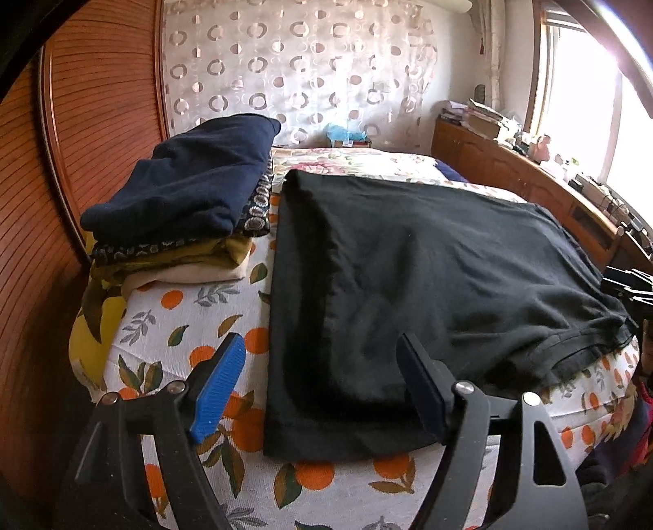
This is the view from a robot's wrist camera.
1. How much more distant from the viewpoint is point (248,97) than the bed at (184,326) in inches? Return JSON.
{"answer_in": 51.5}
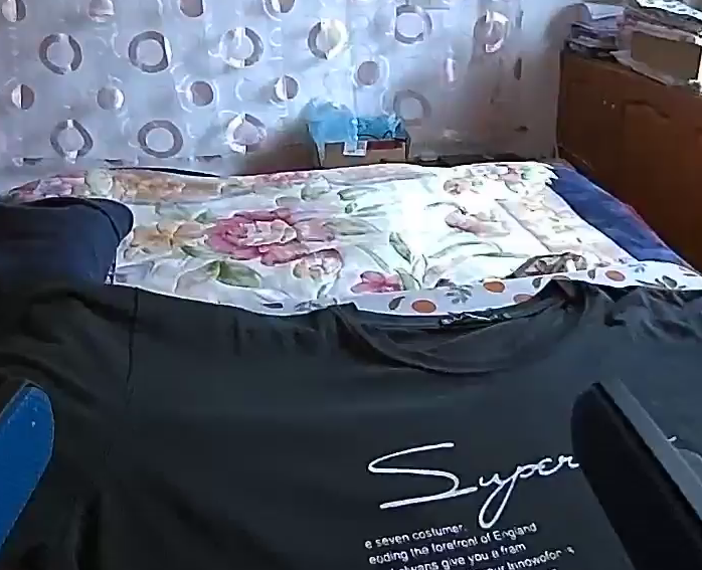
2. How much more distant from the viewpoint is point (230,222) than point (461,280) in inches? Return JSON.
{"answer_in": 8.3}
